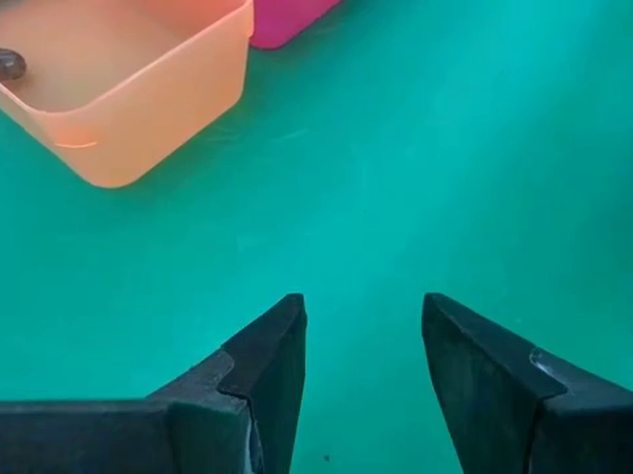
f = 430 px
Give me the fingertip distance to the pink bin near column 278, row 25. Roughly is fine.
roughly 24 cm

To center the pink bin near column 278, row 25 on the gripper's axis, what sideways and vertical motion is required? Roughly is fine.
left: 4 cm, then up: 9 cm

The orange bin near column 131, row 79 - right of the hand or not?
no

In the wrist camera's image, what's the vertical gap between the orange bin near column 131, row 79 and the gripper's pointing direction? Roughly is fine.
up: 6 cm

